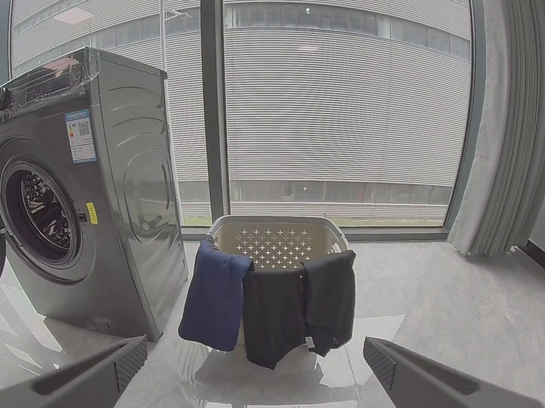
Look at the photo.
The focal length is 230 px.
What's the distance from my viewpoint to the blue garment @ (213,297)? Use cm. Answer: 55.1
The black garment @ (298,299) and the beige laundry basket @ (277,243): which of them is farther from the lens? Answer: beige laundry basket
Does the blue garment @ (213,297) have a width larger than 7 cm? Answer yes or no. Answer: yes
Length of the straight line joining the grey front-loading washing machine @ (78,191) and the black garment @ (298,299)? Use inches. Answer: 23.1
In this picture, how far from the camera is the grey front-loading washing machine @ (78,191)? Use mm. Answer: 466
